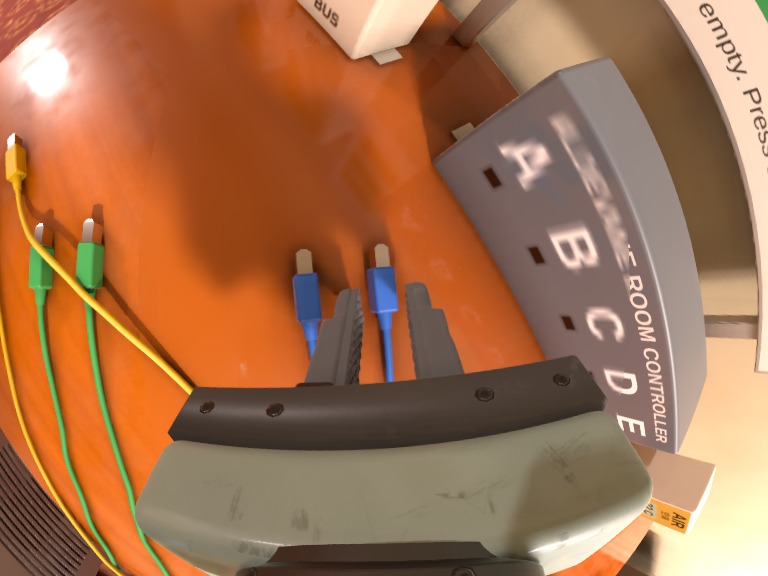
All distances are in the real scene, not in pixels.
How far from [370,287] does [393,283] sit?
0.01m

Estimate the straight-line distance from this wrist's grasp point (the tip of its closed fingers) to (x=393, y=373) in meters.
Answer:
0.05

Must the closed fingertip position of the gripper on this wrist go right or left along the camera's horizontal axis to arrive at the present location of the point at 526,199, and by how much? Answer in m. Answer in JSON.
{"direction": "right", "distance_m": 0.080}

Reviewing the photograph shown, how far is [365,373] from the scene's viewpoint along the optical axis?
185 mm

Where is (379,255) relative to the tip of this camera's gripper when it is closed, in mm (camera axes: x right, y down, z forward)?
(-2, -26, 12)

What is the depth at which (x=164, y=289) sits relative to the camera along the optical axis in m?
0.15

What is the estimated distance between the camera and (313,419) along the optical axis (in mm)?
66

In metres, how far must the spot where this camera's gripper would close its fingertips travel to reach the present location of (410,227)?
0.06

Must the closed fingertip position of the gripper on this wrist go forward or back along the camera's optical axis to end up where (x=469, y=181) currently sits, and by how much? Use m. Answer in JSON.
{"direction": "forward", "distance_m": 0.022}

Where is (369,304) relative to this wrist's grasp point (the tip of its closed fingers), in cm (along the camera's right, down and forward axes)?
(-0.9, 0.2, 2.3)

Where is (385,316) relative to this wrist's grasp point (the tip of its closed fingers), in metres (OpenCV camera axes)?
(0.001, 0.009, 0.014)

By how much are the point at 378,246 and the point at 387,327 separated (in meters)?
0.05

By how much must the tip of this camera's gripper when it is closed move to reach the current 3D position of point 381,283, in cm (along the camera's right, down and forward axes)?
(-0.1, -1.0, 1.0)

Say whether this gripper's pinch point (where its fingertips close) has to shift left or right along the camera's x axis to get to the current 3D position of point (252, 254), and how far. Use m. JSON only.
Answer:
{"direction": "left", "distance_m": 0.074}

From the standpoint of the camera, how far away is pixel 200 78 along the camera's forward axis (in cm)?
15.1

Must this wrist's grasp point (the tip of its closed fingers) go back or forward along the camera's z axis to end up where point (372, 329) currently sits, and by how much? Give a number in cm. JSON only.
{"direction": "forward", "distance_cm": 2.3}

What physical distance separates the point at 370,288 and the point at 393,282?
1.4 cm

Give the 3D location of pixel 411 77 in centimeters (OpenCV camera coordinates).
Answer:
(2.1, -16.3, 20.4)

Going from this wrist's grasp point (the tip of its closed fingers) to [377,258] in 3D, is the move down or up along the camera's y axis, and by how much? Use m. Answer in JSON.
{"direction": "up", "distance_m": 0.024}

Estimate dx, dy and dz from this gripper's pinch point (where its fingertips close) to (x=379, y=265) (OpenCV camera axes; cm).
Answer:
(-0.2, -2.0, 1.2)
